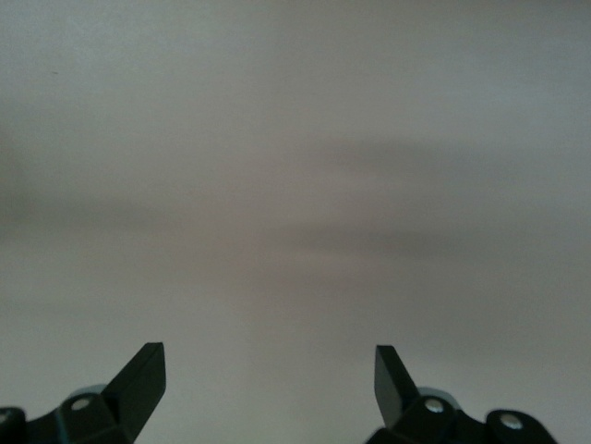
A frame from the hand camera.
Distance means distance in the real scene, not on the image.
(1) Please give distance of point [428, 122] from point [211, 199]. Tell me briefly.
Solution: I'd say 264 millimetres.
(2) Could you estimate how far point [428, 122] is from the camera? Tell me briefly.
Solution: Roughly 402 millimetres.
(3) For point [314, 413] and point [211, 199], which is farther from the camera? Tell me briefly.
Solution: Point [314, 413] is further away.
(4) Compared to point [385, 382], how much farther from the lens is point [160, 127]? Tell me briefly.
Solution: By about 256 millimetres.
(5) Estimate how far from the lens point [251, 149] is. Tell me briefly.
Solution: Around 400 millimetres.
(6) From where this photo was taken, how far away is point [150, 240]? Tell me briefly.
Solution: That's 430 millimetres.
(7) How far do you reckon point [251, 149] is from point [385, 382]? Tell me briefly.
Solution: It's about 315 millimetres.
